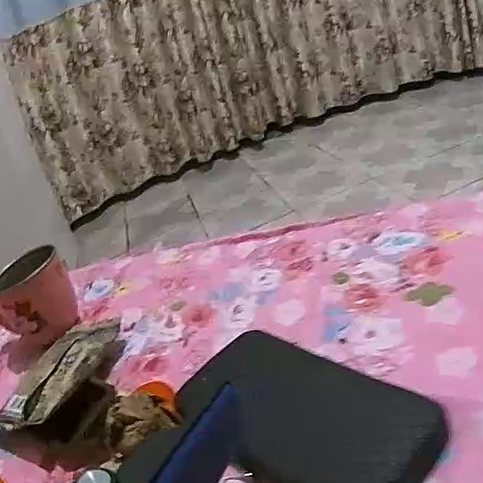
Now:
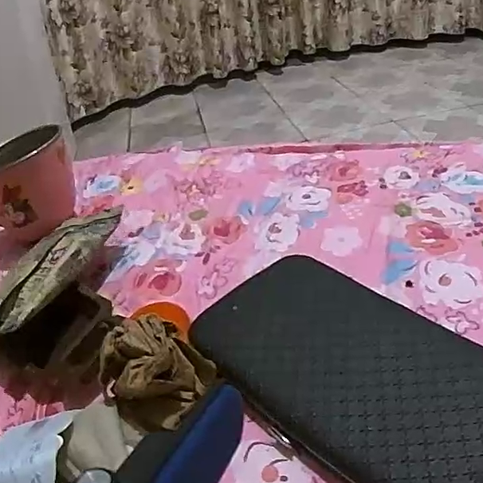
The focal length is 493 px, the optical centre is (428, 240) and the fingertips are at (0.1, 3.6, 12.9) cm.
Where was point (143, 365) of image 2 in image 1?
[136, 428]
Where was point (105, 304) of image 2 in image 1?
[110, 388]
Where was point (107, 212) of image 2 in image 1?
[108, 320]
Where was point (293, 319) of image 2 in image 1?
[248, 381]
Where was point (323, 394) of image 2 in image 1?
[272, 436]
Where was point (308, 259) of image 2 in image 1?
[260, 332]
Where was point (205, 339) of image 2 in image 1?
[184, 406]
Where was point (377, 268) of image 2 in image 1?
[317, 331]
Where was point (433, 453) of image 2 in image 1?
[353, 471]
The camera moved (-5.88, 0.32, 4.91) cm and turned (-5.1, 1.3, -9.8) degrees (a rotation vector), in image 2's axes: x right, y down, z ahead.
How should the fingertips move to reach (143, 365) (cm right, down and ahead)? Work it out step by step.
In image 1: (136, 428)
Lens distortion: too large to triangulate
Depth by eye ≈ 16.0 cm
Right of the camera ≈ -10.9 cm
Down from the camera ≈ 4.8 cm
Offset = (right, down, depth) - fingertips = (-10.9, 4.8, 16.0) - (0.1, 3.6, 12.9) = (-11.0, 1.2, 3.1) cm
Would the fingertips close on that exact spot? no
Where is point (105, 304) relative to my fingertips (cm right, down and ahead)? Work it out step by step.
In image 1: (110, 388)
Lens distortion: too large to triangulate
Depth by eye ≈ 22.1 cm
Right of the camera ≈ -17.3 cm
Down from the camera ≈ 3.4 cm
Offset = (right, down, depth) - fingertips = (-17.3, 3.4, 22.1) - (0.1, 3.6, 12.9) = (-17.4, -0.2, 9.2) cm
Would the fingertips close on that exact spot? no
